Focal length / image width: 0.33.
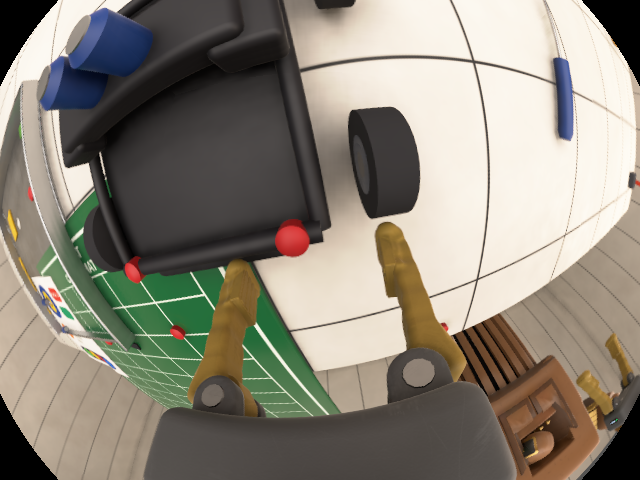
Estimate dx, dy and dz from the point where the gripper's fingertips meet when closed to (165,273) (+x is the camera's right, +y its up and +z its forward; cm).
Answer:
(-12.9, -1.5, 1.4)

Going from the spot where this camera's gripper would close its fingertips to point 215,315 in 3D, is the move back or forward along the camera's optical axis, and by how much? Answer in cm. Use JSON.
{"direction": "back", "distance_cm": 4.2}

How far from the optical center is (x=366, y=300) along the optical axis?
223mm

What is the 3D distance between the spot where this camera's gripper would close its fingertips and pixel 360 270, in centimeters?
8.3

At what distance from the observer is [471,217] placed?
0.597ft

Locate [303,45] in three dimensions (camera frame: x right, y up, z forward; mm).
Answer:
(-12, 145, 113)

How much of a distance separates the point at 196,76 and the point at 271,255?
0.131m

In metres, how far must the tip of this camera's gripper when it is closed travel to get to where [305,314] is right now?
0.118

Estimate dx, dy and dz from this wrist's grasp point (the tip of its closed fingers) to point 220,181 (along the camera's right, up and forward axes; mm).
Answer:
(-56, 49, -17)

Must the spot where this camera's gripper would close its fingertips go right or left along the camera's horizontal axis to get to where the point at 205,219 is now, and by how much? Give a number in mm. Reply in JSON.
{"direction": "left", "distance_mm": 71}

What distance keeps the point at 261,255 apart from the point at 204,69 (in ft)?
0.430

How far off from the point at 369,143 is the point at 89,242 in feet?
0.694

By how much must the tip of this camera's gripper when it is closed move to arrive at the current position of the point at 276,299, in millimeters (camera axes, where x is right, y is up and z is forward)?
(-42, -50, 82)

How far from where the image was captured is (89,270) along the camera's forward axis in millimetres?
187

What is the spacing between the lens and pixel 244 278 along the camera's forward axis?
119 mm

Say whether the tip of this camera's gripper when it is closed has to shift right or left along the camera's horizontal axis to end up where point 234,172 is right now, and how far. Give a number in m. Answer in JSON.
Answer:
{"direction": "left", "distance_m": 0.047}

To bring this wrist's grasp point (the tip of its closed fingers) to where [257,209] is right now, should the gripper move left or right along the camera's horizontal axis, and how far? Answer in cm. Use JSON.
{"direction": "left", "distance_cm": 3.4}

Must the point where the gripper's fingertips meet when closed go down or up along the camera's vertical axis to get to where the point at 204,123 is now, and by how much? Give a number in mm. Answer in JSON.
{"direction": "up", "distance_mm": 83}

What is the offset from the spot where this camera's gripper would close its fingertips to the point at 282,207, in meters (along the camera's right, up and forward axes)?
(-0.018, 0.033, -0.009)

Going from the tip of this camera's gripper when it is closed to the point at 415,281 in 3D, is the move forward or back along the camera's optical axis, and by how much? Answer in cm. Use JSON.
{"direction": "back", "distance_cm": 5.3}
